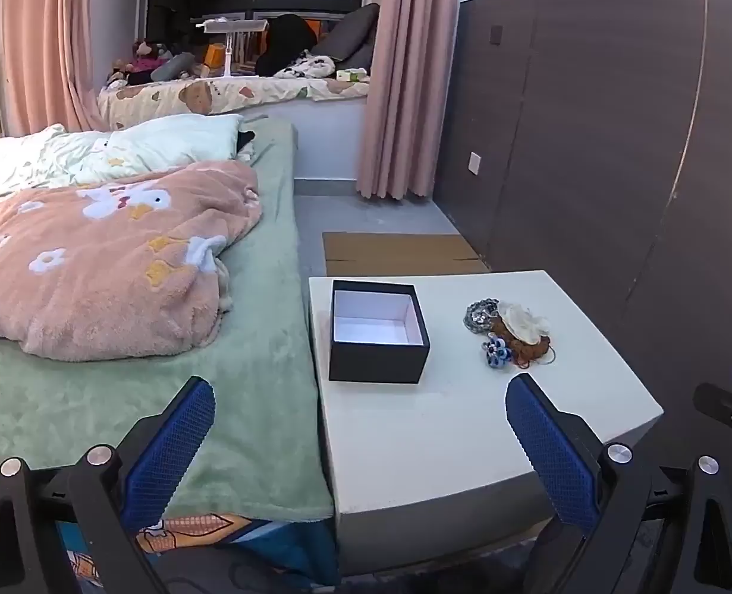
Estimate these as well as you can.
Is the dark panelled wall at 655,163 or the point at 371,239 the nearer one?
The dark panelled wall at 655,163.
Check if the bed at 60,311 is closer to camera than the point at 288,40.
Yes.
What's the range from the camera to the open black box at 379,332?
~0.480 m.
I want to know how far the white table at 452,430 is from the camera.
~0.365 m.
